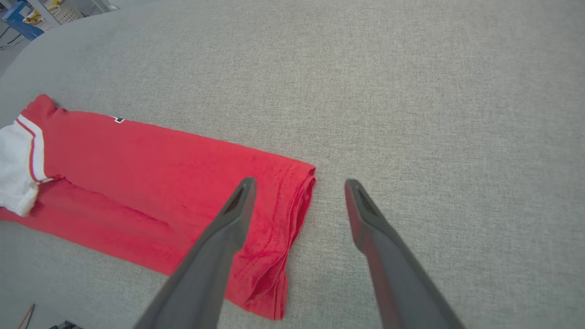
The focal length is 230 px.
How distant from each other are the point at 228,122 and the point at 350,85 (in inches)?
5.11

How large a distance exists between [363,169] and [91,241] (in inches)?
11.31

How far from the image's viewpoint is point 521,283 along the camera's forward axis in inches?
5.63

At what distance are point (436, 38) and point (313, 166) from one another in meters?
0.189

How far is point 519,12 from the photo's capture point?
220 mm

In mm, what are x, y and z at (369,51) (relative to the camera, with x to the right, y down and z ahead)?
(83, -118, 233)

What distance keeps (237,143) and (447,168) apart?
0.187 meters

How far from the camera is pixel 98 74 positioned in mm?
325

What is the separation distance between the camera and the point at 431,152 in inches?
7.27

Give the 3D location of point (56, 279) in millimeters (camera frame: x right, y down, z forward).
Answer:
(-269, 133, 241)

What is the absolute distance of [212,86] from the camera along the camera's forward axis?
0.851ft

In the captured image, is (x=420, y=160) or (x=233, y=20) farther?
(x=233, y=20)

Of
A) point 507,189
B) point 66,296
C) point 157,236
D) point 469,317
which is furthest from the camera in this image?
point 66,296

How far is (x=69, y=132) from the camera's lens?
262mm

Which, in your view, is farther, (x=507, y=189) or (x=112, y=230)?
(x=112, y=230)

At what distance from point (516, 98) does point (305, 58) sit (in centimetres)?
20.0

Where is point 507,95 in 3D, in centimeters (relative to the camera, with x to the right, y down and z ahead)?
(19.0, -6.0, 18.9)

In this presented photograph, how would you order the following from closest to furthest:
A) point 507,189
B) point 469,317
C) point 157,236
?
point 469,317 → point 507,189 → point 157,236

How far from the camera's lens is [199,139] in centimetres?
22.1

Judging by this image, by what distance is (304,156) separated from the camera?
0.674ft

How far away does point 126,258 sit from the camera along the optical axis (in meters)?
0.215

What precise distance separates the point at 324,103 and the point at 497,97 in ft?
0.496

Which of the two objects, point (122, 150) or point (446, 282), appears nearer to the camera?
point (446, 282)
